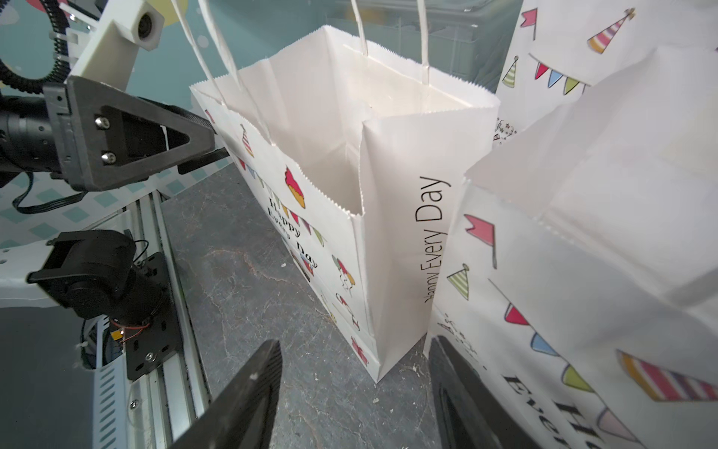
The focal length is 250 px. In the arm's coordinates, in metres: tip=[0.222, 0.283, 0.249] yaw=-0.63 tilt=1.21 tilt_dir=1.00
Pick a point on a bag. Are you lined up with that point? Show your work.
Bag: at (360, 219)
Spot straight below the gripper: (389, 429)
Error right in the picture ≈ 0.006 m (as if seen from straight overhead; perspective puts the point's pixel left of the landing spot)
Error up in the picture ≈ 0.043 m
Picture right, in the arm's axes = (cos(yaw), sin(yaw)) = (cos(-0.63), sin(-0.63)) = (0.808, -0.589)
Picture up, in the arm's axes = (-sin(yaw), cos(yaw)) = (0.589, 0.808)
Move = error right * picture right + error up * picture up = 0.006 * (0.808, -0.589) + 0.043 * (0.589, 0.808) = (0.030, 0.031) m
New position = tip + move = (0.222, 0.283) + (0.030, 0.031) = (0.252, 0.314) m
Distance to move = sqrt(0.030^2 + 0.031^2) = 0.043 m
Lined up (within 0.02 m)? 0.043 >= 0.02, so no
